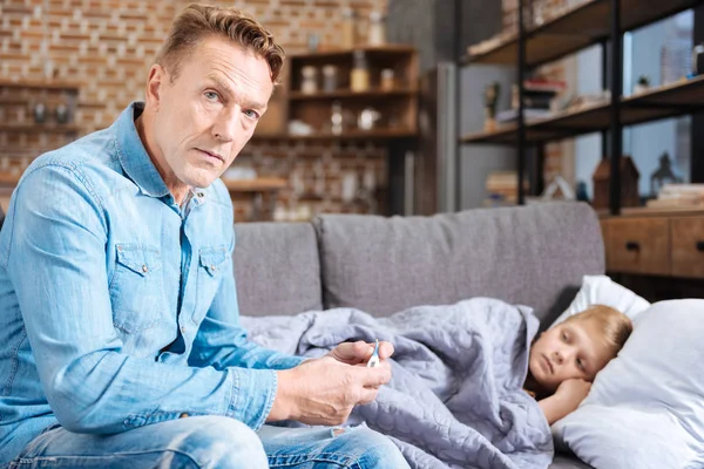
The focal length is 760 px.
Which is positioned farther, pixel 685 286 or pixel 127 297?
pixel 685 286

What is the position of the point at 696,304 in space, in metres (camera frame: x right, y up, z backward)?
(0.77, -0.16, -1.69)

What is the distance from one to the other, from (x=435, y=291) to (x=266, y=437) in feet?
2.83

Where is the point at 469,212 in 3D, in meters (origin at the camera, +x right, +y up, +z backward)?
(0.33, 0.06, -2.15)

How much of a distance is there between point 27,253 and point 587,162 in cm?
422

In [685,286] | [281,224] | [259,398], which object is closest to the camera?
[259,398]

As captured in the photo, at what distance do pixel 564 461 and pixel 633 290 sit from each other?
148 centimetres

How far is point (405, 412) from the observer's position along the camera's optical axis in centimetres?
152

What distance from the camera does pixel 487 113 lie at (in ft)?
14.3

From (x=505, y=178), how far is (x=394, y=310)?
259 cm

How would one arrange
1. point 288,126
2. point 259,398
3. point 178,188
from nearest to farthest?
point 259,398
point 178,188
point 288,126

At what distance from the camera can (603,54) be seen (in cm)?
387

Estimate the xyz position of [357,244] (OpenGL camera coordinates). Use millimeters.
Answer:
(14, -26, -1984)

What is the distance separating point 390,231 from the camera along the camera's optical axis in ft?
6.67

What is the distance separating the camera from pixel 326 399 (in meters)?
1.08

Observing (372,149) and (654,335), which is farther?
(372,149)

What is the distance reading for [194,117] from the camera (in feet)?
3.68

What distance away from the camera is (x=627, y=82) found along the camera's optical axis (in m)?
4.29

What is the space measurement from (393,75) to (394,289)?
182 inches

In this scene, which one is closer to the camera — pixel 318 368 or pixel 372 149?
pixel 318 368

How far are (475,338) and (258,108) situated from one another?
80 centimetres

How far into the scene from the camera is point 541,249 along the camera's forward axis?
2.05 meters

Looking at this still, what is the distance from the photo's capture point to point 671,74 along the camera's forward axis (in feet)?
9.86
